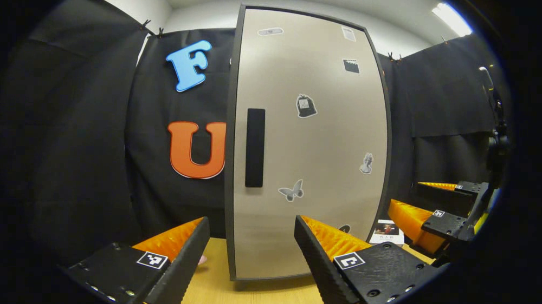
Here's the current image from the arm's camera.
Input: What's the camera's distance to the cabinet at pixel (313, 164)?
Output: 32.4 cm
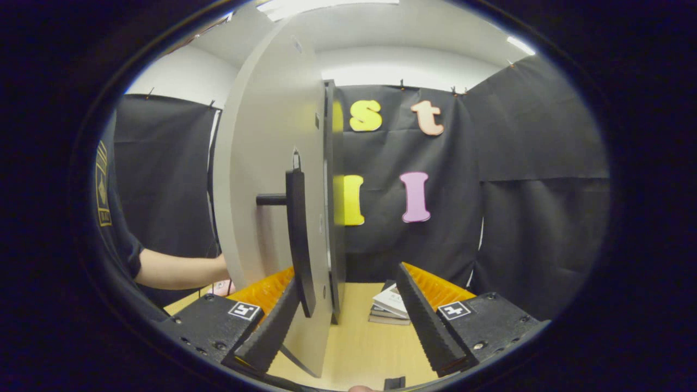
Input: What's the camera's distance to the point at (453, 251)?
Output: 77.7 cm
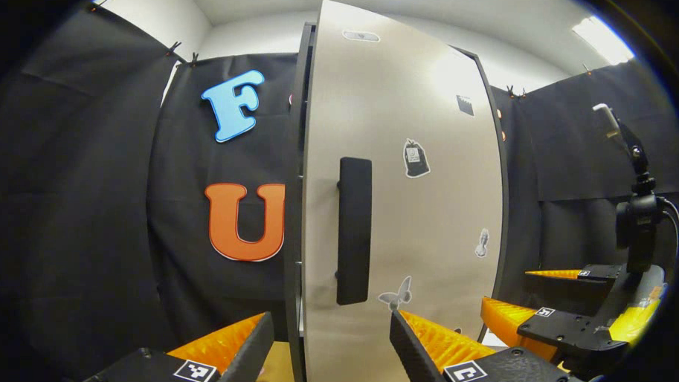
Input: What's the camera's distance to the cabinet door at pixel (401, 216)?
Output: 28.8 cm
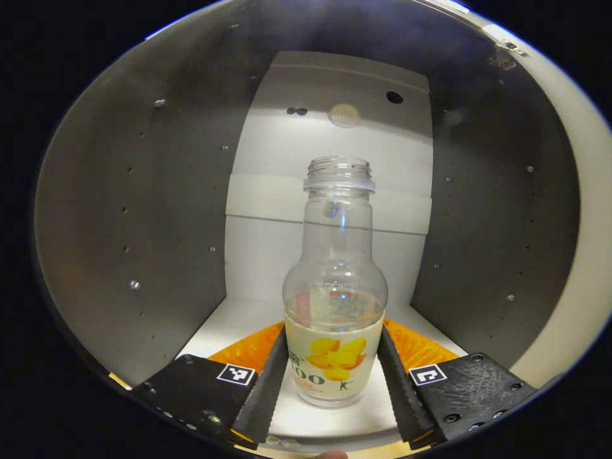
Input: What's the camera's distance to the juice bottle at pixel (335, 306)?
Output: 8.0 cm
